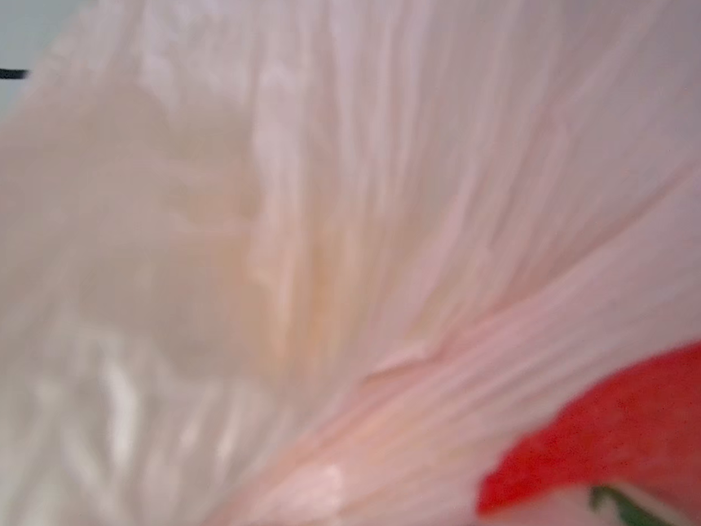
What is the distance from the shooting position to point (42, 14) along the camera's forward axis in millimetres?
333

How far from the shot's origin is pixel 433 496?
114 millimetres

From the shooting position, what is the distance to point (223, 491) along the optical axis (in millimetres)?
156

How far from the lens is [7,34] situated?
0.321 m

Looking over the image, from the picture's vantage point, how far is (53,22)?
34.2 cm
